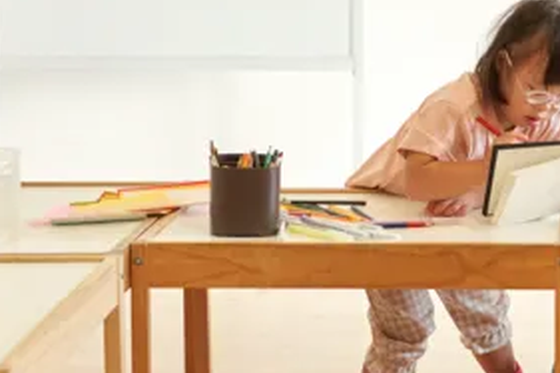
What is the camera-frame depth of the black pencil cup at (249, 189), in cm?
228.5
